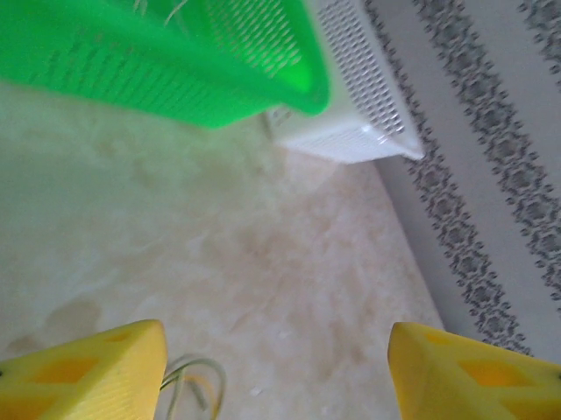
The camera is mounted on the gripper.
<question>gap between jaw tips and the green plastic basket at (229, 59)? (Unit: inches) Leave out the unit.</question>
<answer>5.2</answer>
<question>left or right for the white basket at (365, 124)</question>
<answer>right</answer>
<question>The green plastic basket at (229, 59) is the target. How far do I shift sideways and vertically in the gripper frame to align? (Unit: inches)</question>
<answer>left: 0.9, up: 2.6</answer>
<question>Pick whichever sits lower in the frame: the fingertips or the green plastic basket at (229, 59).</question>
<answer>the fingertips</answer>
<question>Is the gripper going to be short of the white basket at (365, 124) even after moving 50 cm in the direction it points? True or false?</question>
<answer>false</answer>
